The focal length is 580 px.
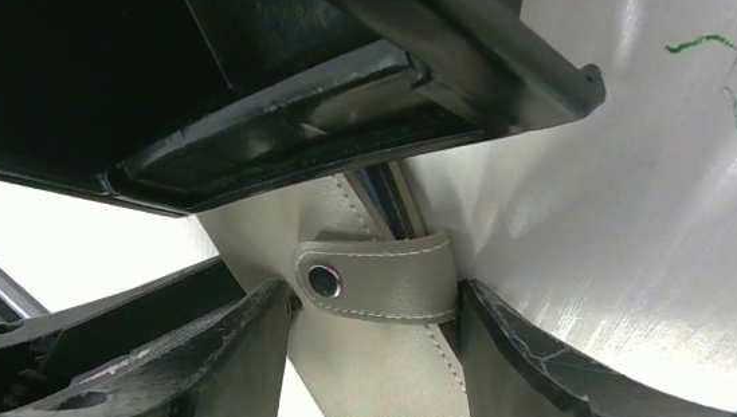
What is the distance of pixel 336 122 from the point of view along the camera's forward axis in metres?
0.099

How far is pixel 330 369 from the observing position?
0.180 metres

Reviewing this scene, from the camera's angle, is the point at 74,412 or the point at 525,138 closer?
the point at 74,412

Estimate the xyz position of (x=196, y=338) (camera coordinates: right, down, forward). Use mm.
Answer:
(-30, 23, 103)

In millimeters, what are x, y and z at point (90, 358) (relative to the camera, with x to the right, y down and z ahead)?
(-88, 48, 183)

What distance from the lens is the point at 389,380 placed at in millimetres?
167

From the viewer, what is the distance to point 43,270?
1.204ft

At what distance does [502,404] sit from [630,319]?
46 mm

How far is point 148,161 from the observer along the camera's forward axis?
13.1 centimetres

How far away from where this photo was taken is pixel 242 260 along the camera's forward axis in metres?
0.182

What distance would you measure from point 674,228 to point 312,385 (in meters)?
0.125

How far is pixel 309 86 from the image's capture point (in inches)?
3.60

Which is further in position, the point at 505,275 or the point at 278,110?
the point at 505,275

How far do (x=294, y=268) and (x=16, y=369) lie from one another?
0.304 ft

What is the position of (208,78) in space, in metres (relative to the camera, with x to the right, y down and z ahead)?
(-0.044, -0.036, 0.163)

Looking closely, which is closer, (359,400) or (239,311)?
(239,311)

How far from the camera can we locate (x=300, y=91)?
9.3 cm

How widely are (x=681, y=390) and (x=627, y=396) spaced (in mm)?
65

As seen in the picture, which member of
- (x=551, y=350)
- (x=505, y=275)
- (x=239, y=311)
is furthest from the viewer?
(x=505, y=275)

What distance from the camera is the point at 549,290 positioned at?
5.36 inches

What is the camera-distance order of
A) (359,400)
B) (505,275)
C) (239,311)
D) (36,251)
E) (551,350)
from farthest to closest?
1. (36,251)
2. (359,400)
3. (505,275)
4. (239,311)
5. (551,350)

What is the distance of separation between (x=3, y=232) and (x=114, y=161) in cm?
30.0

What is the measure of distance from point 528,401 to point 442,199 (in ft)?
0.225
